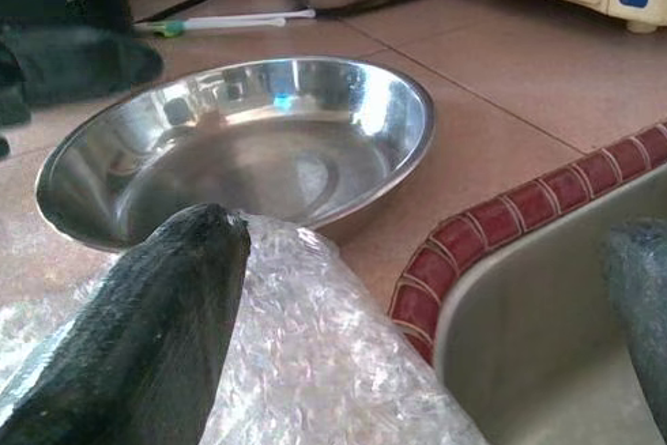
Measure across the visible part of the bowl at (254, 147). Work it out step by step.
Actual span ≈ 16.4 cm
Opposite edges: (38, 174), (433, 126)
Apparent span = sqrt((433 - 38)^2 + (174 - 126)^2) = 398 px
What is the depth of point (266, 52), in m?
0.406
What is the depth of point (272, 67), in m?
0.297
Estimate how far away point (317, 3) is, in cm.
43.4
